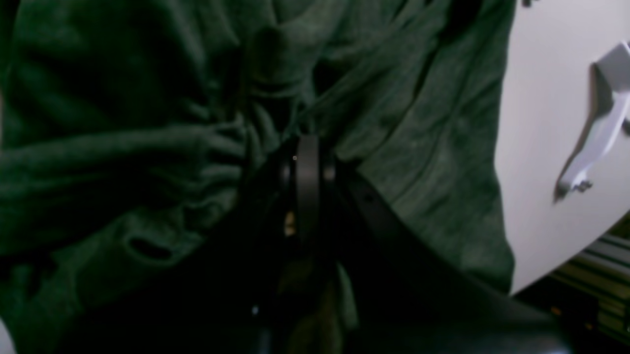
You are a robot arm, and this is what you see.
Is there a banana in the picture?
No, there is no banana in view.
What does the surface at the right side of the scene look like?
It is a smooth, pale surface with a curved edge.
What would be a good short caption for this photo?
A close view of rumpled dark green fabric, seen from a gripper camera.
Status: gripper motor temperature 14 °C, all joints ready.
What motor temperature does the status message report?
14 °C
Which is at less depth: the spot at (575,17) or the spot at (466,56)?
The spot at (466,56)
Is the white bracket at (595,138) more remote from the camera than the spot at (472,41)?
Yes
